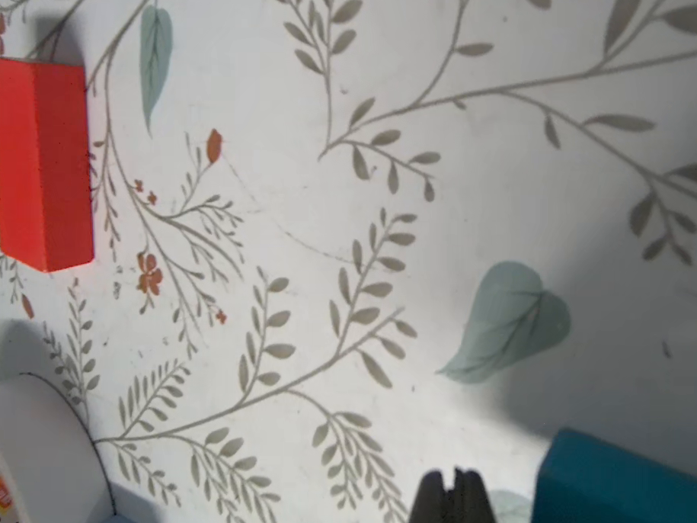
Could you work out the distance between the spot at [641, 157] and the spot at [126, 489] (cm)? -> 20.6 centimeters.
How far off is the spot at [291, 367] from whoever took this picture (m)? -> 0.144 meters.
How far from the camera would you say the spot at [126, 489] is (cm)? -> 21.4 centimeters.
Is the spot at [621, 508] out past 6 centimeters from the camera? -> Yes.
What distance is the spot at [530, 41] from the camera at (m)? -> 0.084 meters.
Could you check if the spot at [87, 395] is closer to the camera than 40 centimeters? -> Yes.
